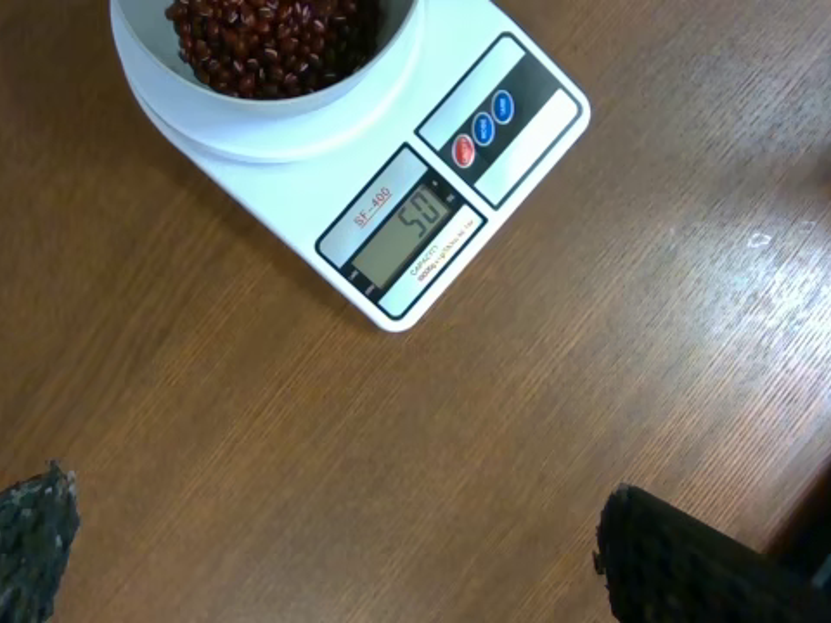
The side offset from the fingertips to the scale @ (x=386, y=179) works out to nineteen millimetres right.
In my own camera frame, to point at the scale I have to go up.
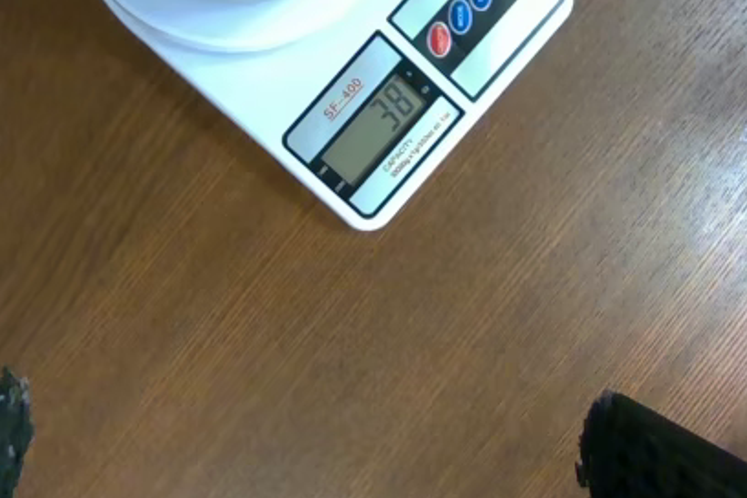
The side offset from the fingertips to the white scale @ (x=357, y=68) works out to nineteen millimetres right.
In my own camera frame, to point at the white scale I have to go up.
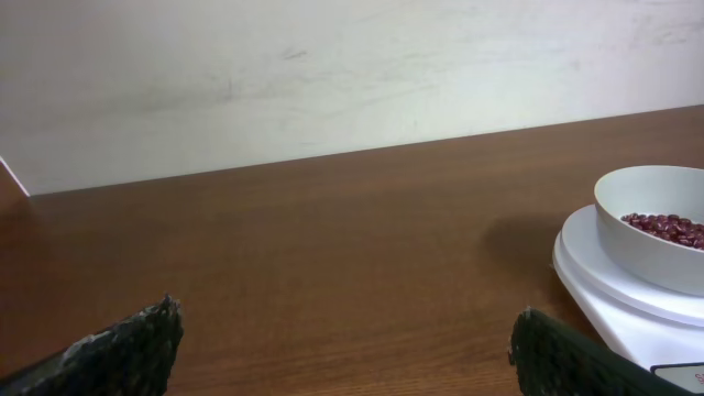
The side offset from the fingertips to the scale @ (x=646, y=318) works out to two hundred seven millimetres right.
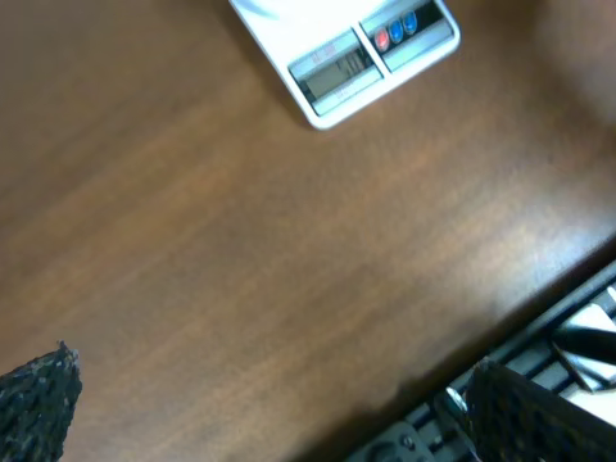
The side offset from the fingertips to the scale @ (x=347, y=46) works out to fifty-seven millimetres right.
